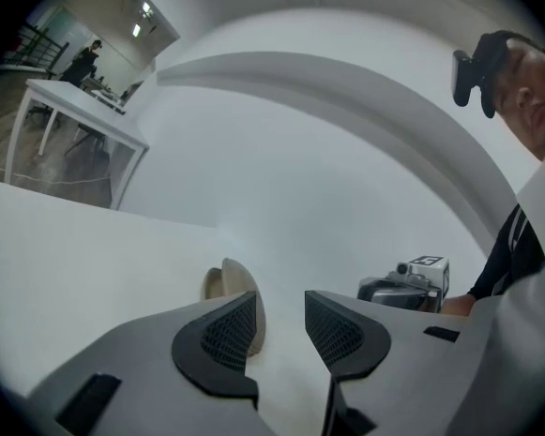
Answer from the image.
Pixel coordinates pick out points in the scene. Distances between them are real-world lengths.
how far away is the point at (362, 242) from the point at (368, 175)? 21 centimeters
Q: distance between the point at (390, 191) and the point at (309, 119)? 39 centimeters
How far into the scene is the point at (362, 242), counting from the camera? 36 centimeters
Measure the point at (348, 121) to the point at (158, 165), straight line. 104 centimeters
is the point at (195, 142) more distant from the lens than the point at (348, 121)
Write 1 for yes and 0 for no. 1
